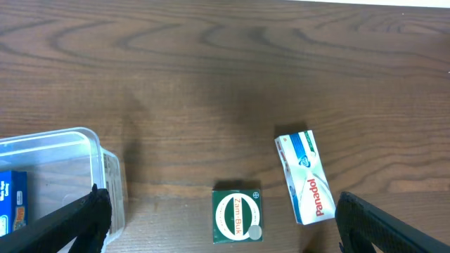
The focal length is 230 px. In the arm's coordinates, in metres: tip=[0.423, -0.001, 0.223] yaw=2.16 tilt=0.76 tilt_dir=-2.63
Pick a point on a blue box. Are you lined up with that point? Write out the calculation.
Blue box: pixel (13, 178)
Where the gripper would land if lowered vertically: (210, 204)
Gap right in the image ≈ -0.238 m
Gap up in the image ≈ 0.027 m
Image right, in the arm's axes = (cos(yaw), sin(yaw)) = (cos(2.16), sin(2.16)) = (-0.556, 0.831)
Image up, in the arm's axes = (-sin(yaw), cos(yaw)) = (-0.831, -0.556)
Move = gap right × image right + gap up × image up = -0.238 × (-0.556, 0.831) + 0.027 × (-0.831, -0.556) = (0.110, -0.213) m
Target = tip + move = (0.423, -0.001) + (0.110, -0.213) = (0.533, -0.214) m
Length of the move = √(0.110² + (-0.213)²) = 0.240 m
Lined up (within 0.02 m)? 0.240 ≥ 0.02, so no
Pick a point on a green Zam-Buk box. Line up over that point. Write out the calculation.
Green Zam-Buk box: pixel (236, 204)
Where the gripper would land if lowered vertically: (210, 204)
Gap right in the image ≈ 0.032 m
Gap up in the image ≈ 0.001 m
Image right, in the arm's axes = (cos(yaw), sin(yaw)) = (cos(2.16), sin(2.16)) = (-0.556, 0.831)
Image up, in the arm's axes = (-sin(yaw), cos(yaw)) = (-0.831, -0.556)
Move = gap right × image right + gap up × image up = 0.032 × (-0.556, 0.831) + 0.001 × (-0.831, -0.556) = (-0.019, 0.026) m
Target = tip + move = (0.423, -0.001) + (-0.019, 0.026) = (0.404, 0.025) m
Length of the move = √((-0.019)² + 0.026²) = 0.032 m
Lined up to begin with (within 0.02 m)? 0.032 ≥ 0.02, so no
